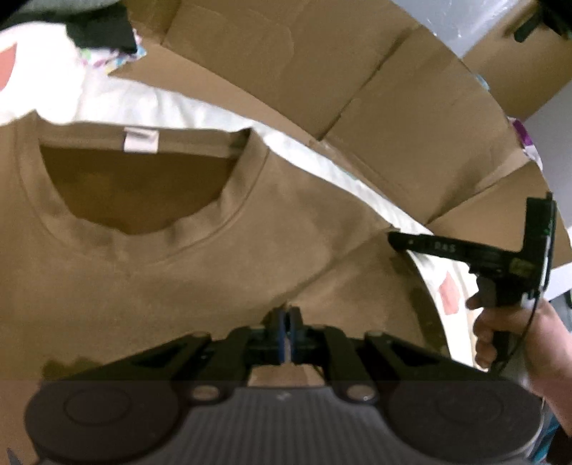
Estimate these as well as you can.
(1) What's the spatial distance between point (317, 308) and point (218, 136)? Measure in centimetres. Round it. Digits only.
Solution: 15
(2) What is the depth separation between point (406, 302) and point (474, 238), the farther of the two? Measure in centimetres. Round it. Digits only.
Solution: 11
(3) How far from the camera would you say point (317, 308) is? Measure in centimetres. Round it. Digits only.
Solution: 18
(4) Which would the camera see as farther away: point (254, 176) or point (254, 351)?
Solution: point (254, 176)
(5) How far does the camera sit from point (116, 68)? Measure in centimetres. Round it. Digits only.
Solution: 22
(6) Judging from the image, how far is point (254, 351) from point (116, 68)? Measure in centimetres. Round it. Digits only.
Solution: 35
